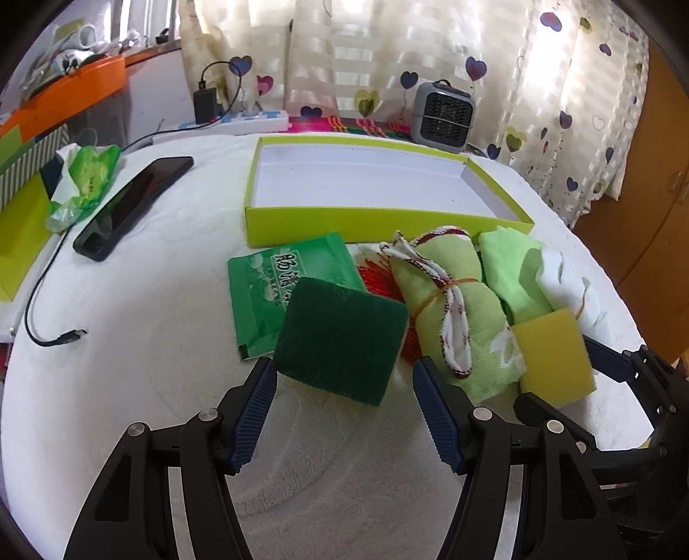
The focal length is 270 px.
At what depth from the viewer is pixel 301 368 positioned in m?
0.11

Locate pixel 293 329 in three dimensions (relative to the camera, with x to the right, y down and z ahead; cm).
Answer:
(-2.1, 1.6, 11.2)

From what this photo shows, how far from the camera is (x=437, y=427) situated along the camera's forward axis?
0.272 ft

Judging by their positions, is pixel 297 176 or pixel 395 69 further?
pixel 395 69

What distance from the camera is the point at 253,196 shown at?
0.22 metres

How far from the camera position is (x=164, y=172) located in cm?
22.7

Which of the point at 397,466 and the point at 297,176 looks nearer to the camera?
the point at 397,466

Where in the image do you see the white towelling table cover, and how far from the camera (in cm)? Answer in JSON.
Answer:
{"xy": [151, 366], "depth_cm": 12.2}

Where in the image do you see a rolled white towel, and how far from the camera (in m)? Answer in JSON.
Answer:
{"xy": [569, 288], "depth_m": 0.139}

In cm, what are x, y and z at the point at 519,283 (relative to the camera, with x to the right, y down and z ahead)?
(12.8, -0.7, 16.3)

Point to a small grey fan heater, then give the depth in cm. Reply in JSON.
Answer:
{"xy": [446, 118], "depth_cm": 38.1}

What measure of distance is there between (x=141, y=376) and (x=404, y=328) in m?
0.15

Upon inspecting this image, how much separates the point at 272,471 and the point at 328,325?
7.7 cm

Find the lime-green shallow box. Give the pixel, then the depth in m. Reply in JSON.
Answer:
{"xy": [379, 219], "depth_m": 0.186}

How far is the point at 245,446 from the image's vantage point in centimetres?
7.2

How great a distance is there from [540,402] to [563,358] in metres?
0.04

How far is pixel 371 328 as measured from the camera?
0.11 meters

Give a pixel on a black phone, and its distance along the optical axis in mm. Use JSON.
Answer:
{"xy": [134, 206], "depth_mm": 191}

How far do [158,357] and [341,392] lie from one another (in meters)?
0.11

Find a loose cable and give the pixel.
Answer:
[69, 337]

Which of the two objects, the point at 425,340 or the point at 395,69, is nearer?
the point at 425,340

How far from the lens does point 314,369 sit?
0.11 m

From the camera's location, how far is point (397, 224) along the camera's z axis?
19.3 centimetres
